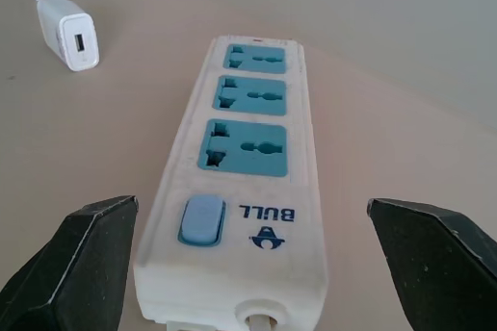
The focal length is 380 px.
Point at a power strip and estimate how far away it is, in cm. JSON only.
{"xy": [231, 249], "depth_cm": 11.0}
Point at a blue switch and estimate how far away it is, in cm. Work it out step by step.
Location: (203, 216)
Opposite edges: (197, 246), (207, 195)
Size in pixels = √((207 - 197)² + (246 - 195)²) = 52 px
Real size ≈ 1.6 cm
Distance from the camera = focal length × real size / size in pixels = 380 × 1.6 / 52 = 11.7 cm
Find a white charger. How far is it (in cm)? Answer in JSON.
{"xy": [68, 30], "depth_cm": 25.9}
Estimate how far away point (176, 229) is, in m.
0.11
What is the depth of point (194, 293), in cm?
10.9
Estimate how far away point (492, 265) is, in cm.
6.3
